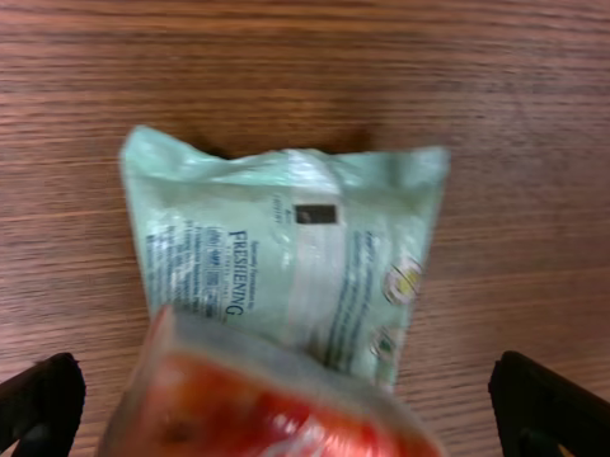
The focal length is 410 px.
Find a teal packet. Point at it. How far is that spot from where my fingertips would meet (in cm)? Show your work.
Where the fingertips would meet: at (284, 375), depth: about 9.5 cm
Teal packet: at (284, 234), depth: about 9.8 cm
Forward = object depth - fingertip depth = 9.8 - 9.5 = 0.3 cm
Right of the fingertips: about 0.0 cm
Down from the fingertips: about -3.3 cm
Total distance = sqrt(forward^2 + right^2 + down^2) = sqrt(0.3^2 + 0.0^2 + (-3.3)^2) = 3.3 cm
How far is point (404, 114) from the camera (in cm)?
12.1
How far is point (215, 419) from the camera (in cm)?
7.2
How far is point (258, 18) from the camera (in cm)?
10.3
